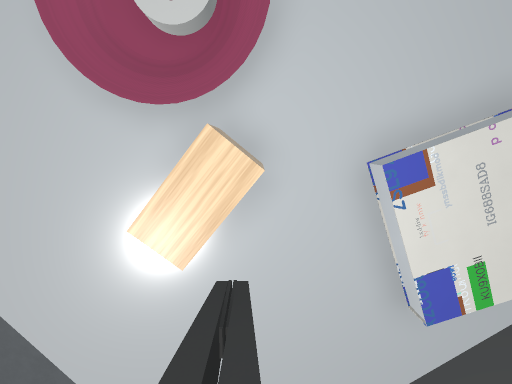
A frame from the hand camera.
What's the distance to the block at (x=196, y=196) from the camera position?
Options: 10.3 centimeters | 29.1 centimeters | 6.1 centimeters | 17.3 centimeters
17.3 centimeters

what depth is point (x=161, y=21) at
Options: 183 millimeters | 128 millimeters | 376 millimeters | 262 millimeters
183 millimeters

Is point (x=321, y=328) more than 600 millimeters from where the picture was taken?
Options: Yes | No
No

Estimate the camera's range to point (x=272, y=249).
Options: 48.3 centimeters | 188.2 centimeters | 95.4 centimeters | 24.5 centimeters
24.5 centimeters

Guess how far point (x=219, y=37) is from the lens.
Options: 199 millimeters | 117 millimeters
199 millimeters

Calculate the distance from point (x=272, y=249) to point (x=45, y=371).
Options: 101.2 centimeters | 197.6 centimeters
197.6 centimeters

